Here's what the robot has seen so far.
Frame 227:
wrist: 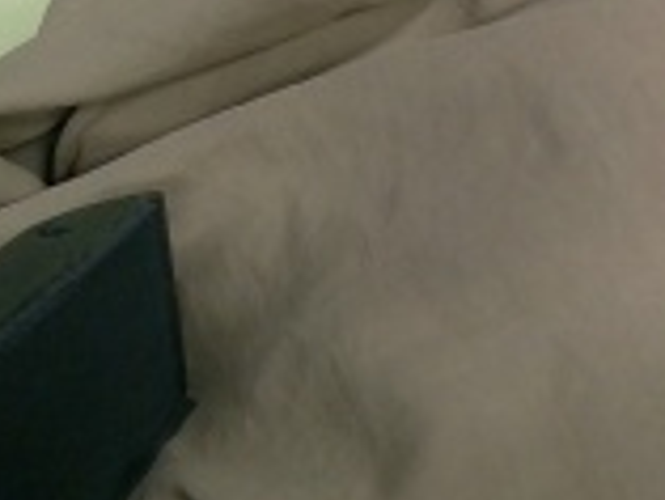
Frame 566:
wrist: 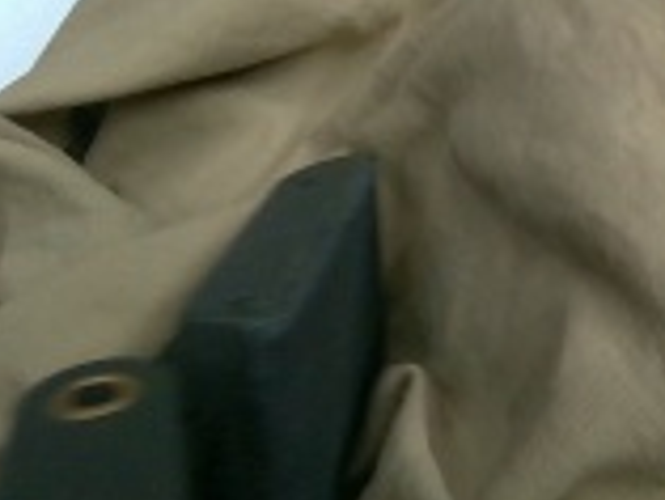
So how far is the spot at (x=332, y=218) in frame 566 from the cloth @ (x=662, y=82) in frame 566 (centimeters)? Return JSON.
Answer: {"estimate_cm": 3.4}
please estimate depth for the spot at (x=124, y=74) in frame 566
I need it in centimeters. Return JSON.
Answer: {"estimate_cm": 14.6}
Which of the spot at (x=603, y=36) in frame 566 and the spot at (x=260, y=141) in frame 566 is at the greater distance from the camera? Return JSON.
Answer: {"estimate": "spot at (x=260, y=141) in frame 566"}
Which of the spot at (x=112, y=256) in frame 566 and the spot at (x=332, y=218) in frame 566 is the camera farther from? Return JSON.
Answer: {"estimate": "spot at (x=112, y=256) in frame 566"}
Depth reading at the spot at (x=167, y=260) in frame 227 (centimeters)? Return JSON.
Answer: {"estimate_cm": 9.1}
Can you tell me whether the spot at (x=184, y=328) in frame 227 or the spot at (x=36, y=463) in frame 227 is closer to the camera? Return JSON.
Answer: {"estimate": "spot at (x=36, y=463) in frame 227"}
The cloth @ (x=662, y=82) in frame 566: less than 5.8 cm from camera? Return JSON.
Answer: {"estimate": false}
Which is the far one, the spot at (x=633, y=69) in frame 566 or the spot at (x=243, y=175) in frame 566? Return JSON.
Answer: {"estimate": "spot at (x=243, y=175) in frame 566"}
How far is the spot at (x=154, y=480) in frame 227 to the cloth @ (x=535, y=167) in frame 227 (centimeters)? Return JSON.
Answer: {"estimate_cm": 4.6}
